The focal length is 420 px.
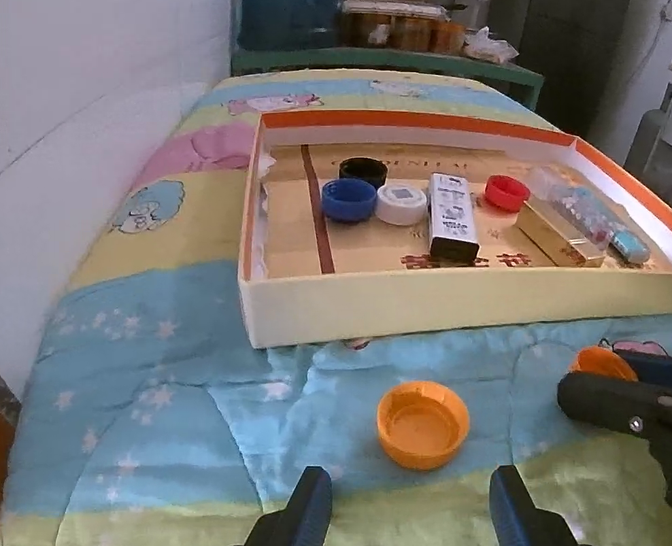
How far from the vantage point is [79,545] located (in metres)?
0.10

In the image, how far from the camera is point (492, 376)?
0.502 feet

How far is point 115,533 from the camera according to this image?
0.331 ft

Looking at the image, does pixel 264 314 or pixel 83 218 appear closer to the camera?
pixel 264 314

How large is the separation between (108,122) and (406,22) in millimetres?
951

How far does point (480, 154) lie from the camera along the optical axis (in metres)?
0.35

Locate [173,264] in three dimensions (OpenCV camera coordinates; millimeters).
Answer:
(-86, -8, 211)

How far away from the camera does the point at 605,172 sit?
0.32 m

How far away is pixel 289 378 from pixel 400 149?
252 millimetres

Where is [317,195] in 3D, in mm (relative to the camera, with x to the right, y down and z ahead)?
(-12, -48, 257)

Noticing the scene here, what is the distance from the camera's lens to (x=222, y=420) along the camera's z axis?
0.449 feet

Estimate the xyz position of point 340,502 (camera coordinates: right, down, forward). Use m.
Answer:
(-0.001, 0.069, 0.113)

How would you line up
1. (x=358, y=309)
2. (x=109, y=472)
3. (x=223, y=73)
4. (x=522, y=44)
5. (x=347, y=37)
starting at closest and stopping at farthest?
(x=109, y=472) < (x=358, y=309) < (x=223, y=73) < (x=347, y=37) < (x=522, y=44)

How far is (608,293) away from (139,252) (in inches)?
9.82

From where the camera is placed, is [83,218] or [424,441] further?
[83,218]

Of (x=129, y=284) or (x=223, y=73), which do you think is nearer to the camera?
(x=129, y=284)

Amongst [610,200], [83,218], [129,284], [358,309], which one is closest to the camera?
[358,309]

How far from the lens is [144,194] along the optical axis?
0.936 ft

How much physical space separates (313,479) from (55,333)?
156 millimetres

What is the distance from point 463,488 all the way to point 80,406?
0.15 metres

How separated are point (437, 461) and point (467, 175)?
0.797 ft

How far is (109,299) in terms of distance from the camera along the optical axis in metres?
0.19

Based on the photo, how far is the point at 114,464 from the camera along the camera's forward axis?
12.1cm
